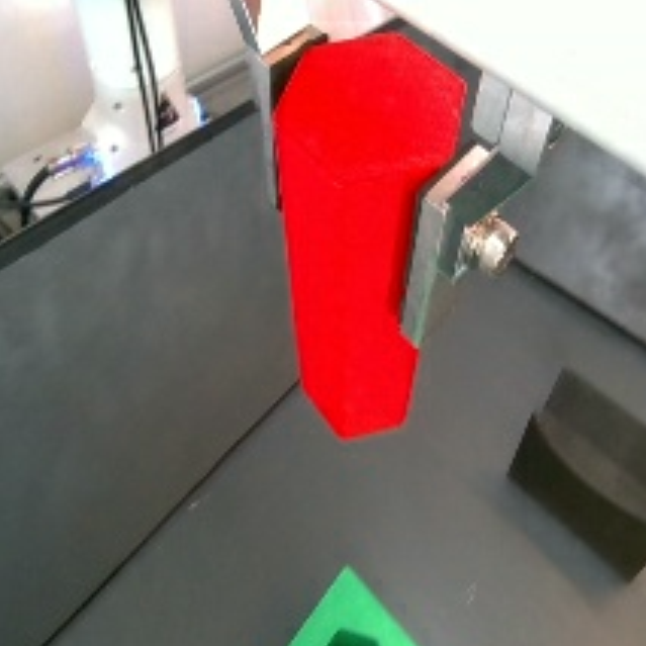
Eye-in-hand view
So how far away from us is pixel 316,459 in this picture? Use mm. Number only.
468
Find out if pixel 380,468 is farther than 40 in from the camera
no
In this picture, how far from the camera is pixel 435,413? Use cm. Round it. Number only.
50
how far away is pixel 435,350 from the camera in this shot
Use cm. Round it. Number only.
55
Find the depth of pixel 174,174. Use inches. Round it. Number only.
18
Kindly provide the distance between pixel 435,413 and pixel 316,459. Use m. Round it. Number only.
0.13
